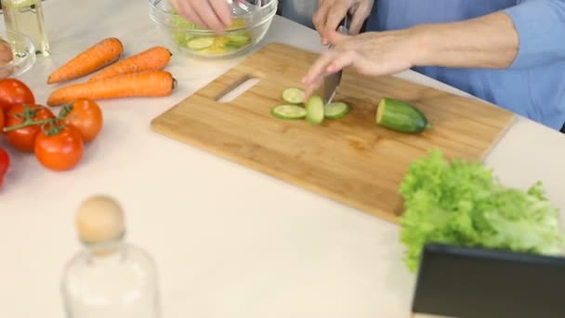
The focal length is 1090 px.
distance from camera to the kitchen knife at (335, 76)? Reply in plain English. Along the camera's viewing axis, the kitchen knife at (335, 76) is 1.50 m out.
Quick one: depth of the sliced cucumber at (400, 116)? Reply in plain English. The depth at the sliced cucumber at (400, 116) is 1.41 m.
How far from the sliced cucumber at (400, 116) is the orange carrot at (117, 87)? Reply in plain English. The distance of the orange carrot at (117, 87) from the sliced cucumber at (400, 116) is about 0.39 m.
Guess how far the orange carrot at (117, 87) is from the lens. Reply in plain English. The distance between the camera and the orange carrot at (117, 87) comes out to 1.50 m.
